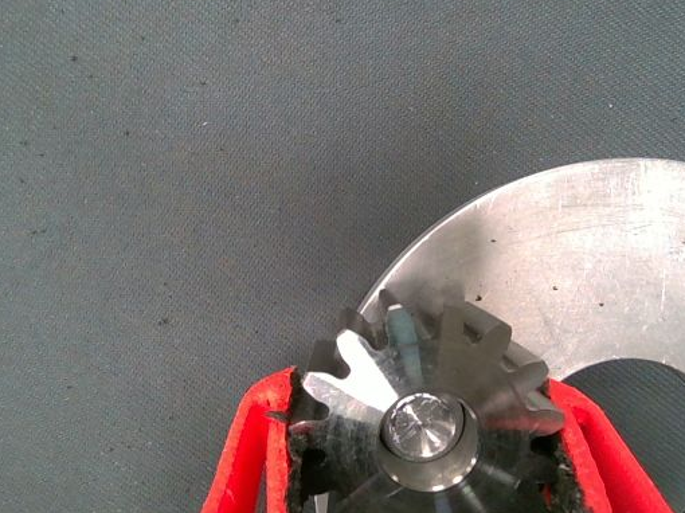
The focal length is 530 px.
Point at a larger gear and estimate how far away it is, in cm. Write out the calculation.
Position in the image: (421, 426)
Edge pixels: (296, 415), (539, 449)
Apparent size = √((539 - 296)² + (449 - 415)²) = 245 px
Actual size ≈ 3.8 cm
Depth = focal length · actual size / apparent size = 530 · 3.8 / 245 = 8.2 cm
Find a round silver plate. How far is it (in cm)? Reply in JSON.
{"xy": [621, 258], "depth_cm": 11.0}
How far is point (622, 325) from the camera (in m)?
0.11
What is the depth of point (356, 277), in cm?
12.2
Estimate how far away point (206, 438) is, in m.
0.12
